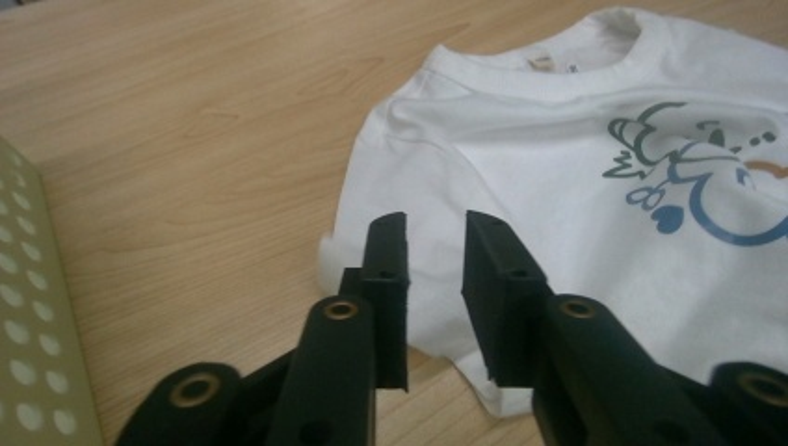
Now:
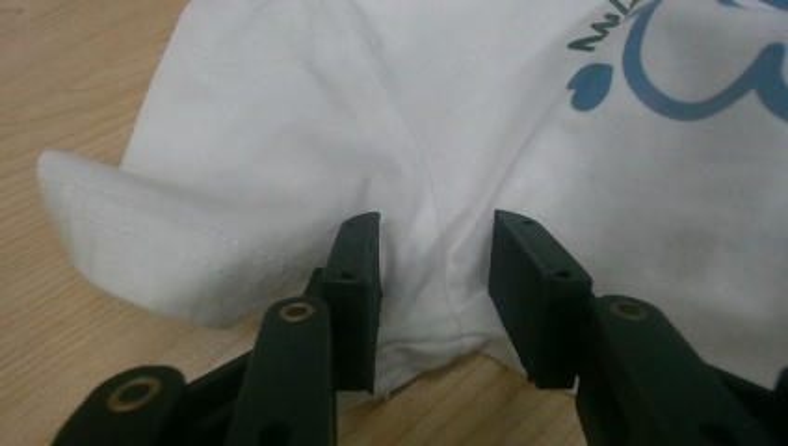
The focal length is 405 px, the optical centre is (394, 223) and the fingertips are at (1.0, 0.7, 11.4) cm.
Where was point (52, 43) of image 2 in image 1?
[257, 141]
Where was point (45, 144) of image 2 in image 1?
[254, 209]
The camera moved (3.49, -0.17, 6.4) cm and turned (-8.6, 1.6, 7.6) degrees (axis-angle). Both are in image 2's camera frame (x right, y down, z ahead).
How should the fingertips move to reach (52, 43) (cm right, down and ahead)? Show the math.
Match in image 1: (257, 141)
Lens distortion: small
Corrected for the turn = (257, 141) rotated by (8.6, -1.6, -7.6) degrees = (224, 95)
Shift in x = 224 - 52 = 172 px
Pixels from centre = 224 - 394 = -170 px
Depth = (focal length * move right - pixels from centre * move ahead) / shift = (405 * 3.49 - (-170) * 6.4) / 172 = (1413.45 - (-1088)) / 172 = 2501.45 / 172 = 14.5 cm
Right of the camera ≈ -12.4 cm
Down from the camera ≈ -6.5 cm
From the fingertips = (right, down, depth) - fingertips = (-12.4, -6.5, 14.5) - (1.0, 0.7, 11.4) = (-13.4, -7.2, 3.1) cm
Between the fingers? no
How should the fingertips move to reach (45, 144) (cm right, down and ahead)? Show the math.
Match in image 1: (254, 209)
Lens distortion: small
Corrected for the turn = (254, 209) rotated by (8.6, -1.6, -7.6) degrees = (235, 167)
Shift in x = 235 - 45 = 190 px
Pixels from centre = 235 - 394 = -159 px
Depth = (focal length * move right - pixels from centre * move ahead) / shift = (405 * 3.49 - (-159) * 6.4) / 190 = (1413.45 - (-1017.6)) / 190 = 2431.05 / 190 = 12.8 cm
Right of the camera ≈ -11.2 cm
Down from the camera ≈ -2.5 cm
From the fingertips = (right, down, depth) - fingertips = (-11.2, -2.5, 12.8) - (1.0, 0.7, 11.4) = (-12.2, -3.2, 1.4) cm
Between the fingers? no
